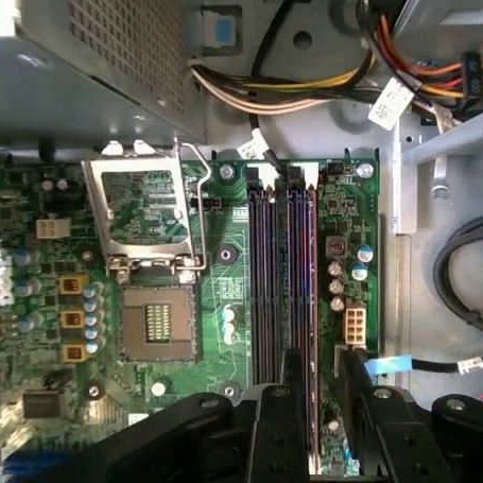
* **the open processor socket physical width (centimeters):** 3.9
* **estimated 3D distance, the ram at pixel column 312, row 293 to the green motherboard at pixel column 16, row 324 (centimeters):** 16.3
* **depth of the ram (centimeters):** 21.2
